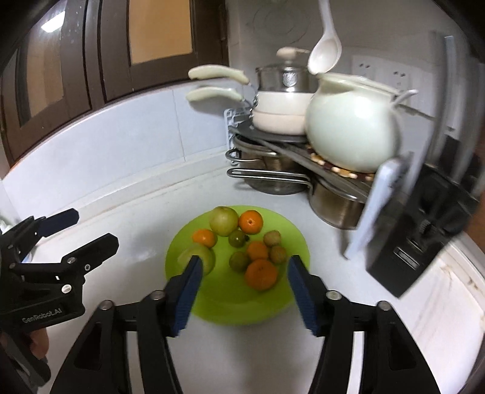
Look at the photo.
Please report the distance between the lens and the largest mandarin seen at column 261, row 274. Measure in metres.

0.227 metres

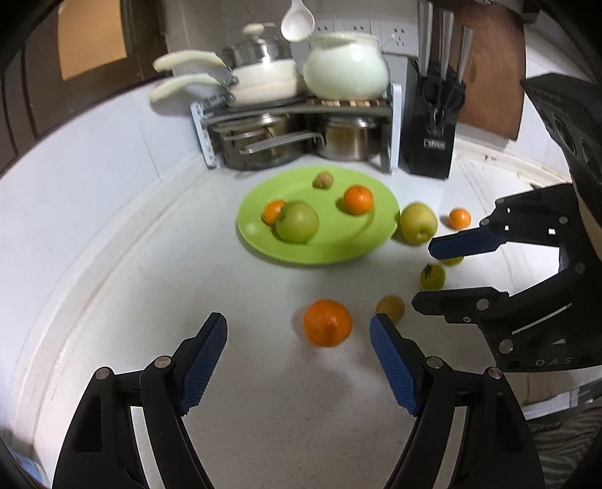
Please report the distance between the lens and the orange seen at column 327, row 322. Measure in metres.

0.172 metres

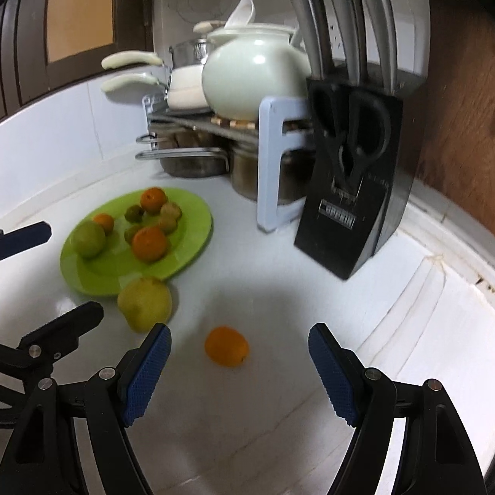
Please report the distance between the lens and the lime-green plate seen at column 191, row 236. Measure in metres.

0.283 metres

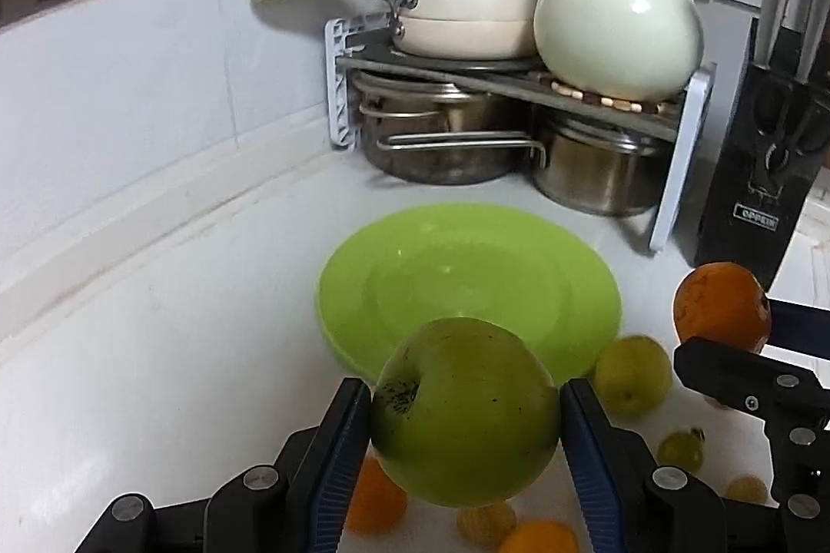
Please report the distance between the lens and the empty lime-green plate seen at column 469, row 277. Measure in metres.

0.380 metres

